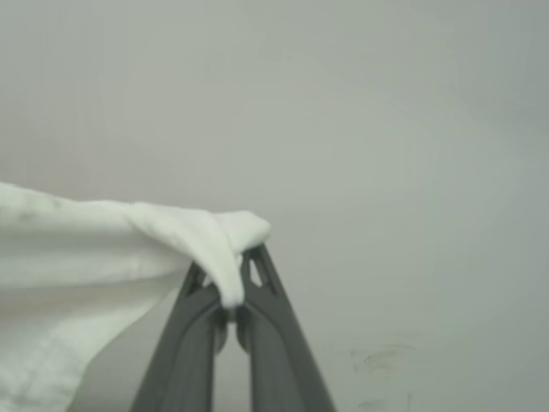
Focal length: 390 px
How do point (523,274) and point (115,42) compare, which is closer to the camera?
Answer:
point (115,42)
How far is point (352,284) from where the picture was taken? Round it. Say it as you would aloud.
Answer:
forty-nine centimetres
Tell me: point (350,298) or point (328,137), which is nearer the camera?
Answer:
point (328,137)
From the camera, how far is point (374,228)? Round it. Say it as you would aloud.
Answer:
forty-six centimetres
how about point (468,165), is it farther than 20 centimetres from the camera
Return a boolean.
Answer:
true
